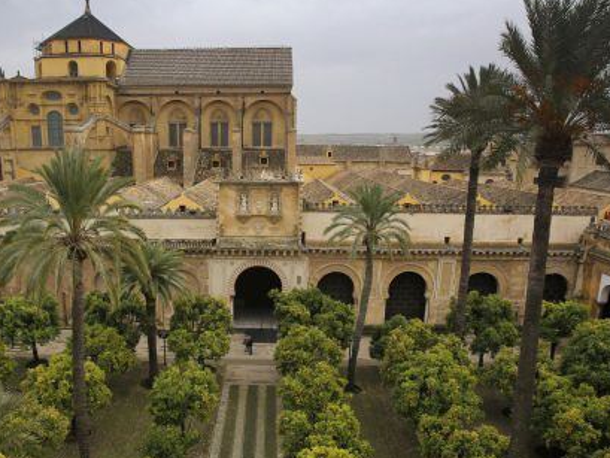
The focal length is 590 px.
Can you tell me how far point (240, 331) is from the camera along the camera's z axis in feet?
104

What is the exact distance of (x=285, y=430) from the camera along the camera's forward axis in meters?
15.4

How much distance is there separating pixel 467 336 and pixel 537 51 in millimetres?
23458

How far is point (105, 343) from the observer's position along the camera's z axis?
2120 cm

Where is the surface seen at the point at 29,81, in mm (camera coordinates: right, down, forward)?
(-20808, -11128, 43214)

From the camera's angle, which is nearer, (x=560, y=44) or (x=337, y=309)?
(x=560, y=44)

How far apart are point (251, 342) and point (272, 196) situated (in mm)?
7653

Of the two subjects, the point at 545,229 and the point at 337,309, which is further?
the point at 337,309

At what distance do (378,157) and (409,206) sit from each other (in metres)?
45.0

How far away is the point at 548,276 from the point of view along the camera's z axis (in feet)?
113

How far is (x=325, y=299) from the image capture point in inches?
1057

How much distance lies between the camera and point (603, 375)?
1985 cm

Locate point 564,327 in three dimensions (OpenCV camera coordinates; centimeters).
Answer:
(1074, 420, 2593)

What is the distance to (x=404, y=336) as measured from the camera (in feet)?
75.1

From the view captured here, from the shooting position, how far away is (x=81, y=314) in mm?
13811

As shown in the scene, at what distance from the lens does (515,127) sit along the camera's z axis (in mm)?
10688

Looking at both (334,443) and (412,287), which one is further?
(412,287)

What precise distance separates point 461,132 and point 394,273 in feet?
71.0

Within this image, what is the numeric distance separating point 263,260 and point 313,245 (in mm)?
2913

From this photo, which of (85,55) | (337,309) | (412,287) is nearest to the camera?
(337,309)

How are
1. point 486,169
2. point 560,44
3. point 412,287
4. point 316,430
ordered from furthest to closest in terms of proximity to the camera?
1. point 412,287
2. point 316,430
3. point 486,169
4. point 560,44

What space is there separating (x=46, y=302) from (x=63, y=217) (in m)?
12.6

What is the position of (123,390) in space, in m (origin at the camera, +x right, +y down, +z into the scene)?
(-7.62, 6.73, 23.51)
